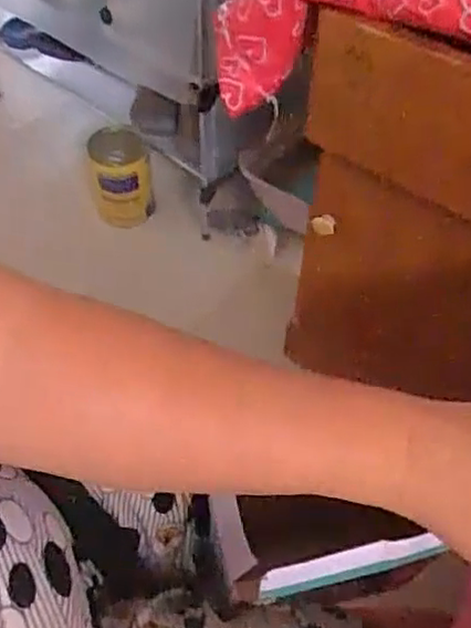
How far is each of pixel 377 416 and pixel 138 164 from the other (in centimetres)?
88.5

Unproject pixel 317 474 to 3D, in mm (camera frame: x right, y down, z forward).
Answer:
(36, 72, 315)

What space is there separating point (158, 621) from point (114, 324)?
21.9cm

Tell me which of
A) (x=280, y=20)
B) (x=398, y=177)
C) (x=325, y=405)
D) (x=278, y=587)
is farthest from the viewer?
(x=398, y=177)

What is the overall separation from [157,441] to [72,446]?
41 mm

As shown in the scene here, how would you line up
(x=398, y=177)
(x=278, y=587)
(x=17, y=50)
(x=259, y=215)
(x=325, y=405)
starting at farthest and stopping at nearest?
(x=17, y=50)
(x=259, y=215)
(x=398, y=177)
(x=278, y=587)
(x=325, y=405)

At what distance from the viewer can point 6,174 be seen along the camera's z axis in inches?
57.28

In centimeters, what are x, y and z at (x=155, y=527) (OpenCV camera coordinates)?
(-5.6, 14.8, 47.8)

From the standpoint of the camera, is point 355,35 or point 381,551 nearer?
point 381,551

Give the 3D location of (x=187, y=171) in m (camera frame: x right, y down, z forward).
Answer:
(-0.080, -0.227, 1.142)

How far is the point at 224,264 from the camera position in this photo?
1214 mm

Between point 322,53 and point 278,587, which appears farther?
point 322,53

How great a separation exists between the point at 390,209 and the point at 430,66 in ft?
0.500

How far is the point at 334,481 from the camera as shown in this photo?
0.314 m

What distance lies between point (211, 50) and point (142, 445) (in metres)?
0.745

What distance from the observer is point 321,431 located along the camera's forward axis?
312mm

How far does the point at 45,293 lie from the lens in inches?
12.38

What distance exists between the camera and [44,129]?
135.6 centimetres

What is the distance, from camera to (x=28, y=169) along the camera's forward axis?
1416 mm

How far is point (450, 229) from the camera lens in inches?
26.23

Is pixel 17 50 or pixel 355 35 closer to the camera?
pixel 355 35

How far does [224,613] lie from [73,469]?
0.573ft

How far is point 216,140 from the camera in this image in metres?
1.076
